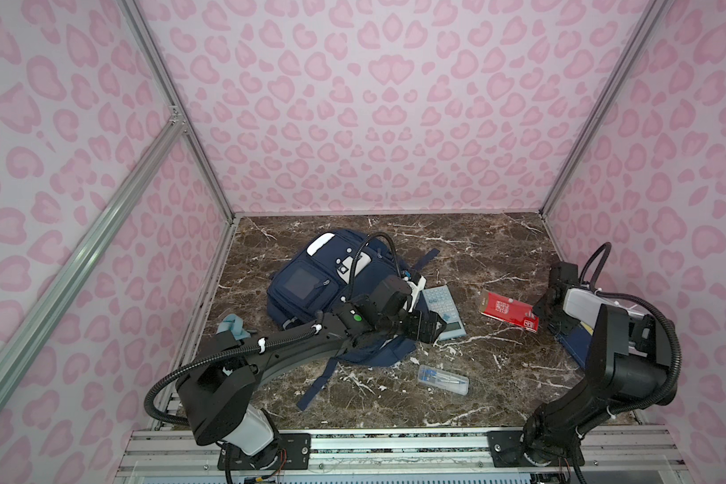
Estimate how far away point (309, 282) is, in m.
0.974
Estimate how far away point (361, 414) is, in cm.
80.3
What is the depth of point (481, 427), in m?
0.787
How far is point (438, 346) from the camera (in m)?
0.908
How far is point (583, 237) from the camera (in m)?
1.076
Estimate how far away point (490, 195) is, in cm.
121.9
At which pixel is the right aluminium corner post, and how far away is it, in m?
(574, 159), 1.060 m
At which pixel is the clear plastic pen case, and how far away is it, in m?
(445, 380), 0.840 m
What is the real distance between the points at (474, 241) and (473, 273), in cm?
13.7
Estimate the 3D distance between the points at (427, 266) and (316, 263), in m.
0.358
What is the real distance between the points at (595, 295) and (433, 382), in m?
0.421
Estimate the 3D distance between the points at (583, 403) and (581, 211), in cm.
73.8
